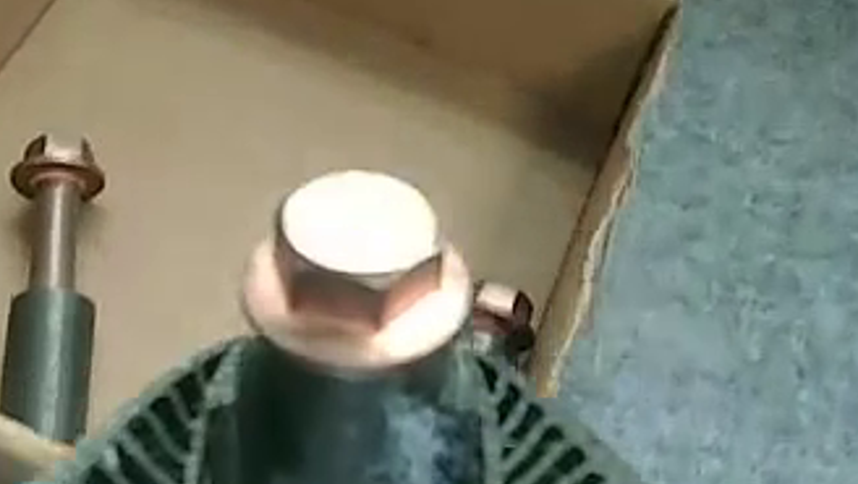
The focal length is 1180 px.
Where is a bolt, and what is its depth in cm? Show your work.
Location: (56, 173)
Edge pixels: (57, 137), (57, 289)
Size in pixels = 289 - 137 = 152 px
Actual size ≈ 3.5 cm
Distance from the camera = focal length × actual size / size in pixels = 1180 × 3.5 / 152 = 27.2 cm
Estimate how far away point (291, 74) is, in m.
0.31
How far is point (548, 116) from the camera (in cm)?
31.3
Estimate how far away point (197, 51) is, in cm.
31.2
